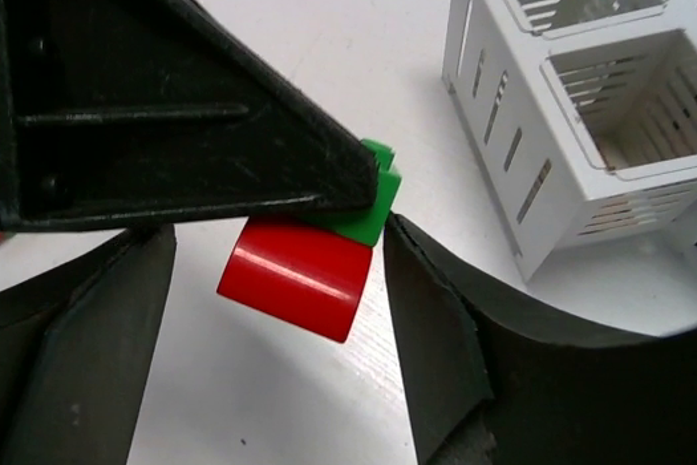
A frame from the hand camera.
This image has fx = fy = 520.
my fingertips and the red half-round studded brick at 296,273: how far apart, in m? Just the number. 0.03
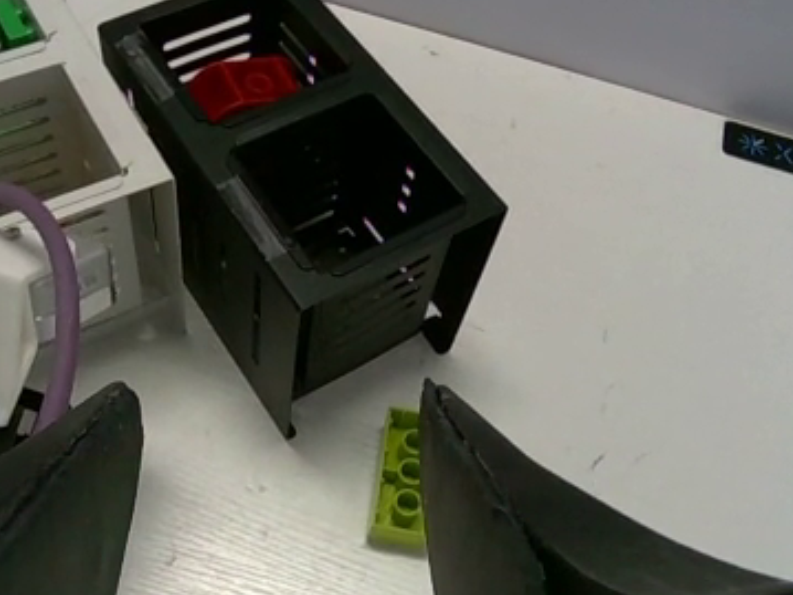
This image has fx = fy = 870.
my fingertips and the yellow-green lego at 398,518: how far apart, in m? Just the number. 0.28
